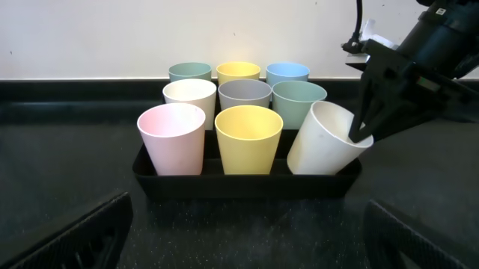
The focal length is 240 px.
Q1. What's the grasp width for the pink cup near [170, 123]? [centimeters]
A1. 6.4cm

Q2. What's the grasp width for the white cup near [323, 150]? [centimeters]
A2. 6.4cm

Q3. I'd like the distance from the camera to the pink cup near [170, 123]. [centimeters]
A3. 30.5cm

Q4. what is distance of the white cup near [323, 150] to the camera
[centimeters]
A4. 25.2cm

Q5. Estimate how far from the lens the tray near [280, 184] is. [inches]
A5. 10.7in

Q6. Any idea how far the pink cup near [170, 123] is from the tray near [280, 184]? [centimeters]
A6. 15.3cm

